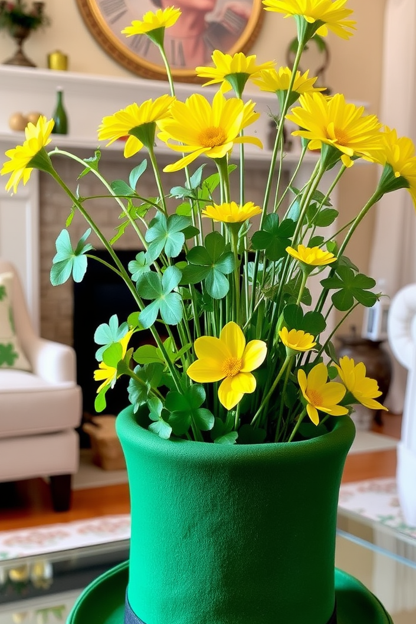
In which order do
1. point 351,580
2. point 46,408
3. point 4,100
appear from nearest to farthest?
1. point 351,580
2. point 46,408
3. point 4,100

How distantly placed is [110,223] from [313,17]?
3.30m

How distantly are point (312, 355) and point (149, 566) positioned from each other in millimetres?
393

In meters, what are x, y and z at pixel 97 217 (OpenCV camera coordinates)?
(-0.54, -0.46, 4.00)

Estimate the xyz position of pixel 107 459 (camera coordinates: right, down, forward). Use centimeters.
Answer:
(-41, 61, 340)

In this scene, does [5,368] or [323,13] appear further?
[5,368]

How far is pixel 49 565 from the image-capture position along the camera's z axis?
1348 mm

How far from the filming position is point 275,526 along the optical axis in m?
0.73

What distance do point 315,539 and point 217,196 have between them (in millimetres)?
2287

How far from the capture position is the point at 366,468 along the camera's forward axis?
3402mm

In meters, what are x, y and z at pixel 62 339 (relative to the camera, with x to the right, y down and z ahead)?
(-0.70, 0.13, 3.98)

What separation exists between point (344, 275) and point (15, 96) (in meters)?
3.28

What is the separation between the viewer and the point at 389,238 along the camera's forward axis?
471 centimetres

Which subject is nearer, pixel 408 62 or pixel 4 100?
pixel 4 100

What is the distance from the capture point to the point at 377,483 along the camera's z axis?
3146 mm

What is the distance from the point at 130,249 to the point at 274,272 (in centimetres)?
350

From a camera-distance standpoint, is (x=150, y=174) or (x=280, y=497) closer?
(x=280, y=497)

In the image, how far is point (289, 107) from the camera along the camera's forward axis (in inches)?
29.9

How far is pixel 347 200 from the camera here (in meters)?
4.72

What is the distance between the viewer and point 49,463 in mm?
2806

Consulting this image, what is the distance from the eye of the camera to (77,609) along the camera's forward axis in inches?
39.7

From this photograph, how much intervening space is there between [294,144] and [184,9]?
2.96 ft

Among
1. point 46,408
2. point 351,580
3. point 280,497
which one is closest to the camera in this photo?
point 280,497
